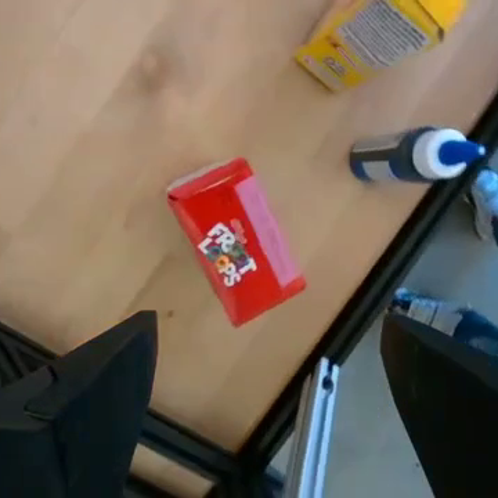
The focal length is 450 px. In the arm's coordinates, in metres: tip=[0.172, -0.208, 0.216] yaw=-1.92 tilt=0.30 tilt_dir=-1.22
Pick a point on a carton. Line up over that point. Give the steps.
Carton: pixel (235, 242)
Spot straight below the gripper: (198, 260)
Error right in the picture ≈ 0.017 m
Error up in the picture ≈ 0.008 m
Picture right, in the arm's axes = (cos(yaw), sin(yaw)) = (cos(-1.92), sin(-1.92)) = (-0.342, -0.940)
Picture up, in the arm's axes = (-sin(yaw), cos(yaw)) = (0.940, -0.342)
Move = error right × picture right + error up × picture up = 0.017 × (-0.342, -0.940) + 0.008 × (0.940, -0.342) = (0.002, -0.019) m
Target = tip + move = (0.172, -0.208) + (0.002, -0.019) = (0.174, -0.227) m
Length of the move = √(0.002² + (-0.019)²) = 0.019 m
Already lined up (within 0.02 m)? 0.019 < 0.02, so yes
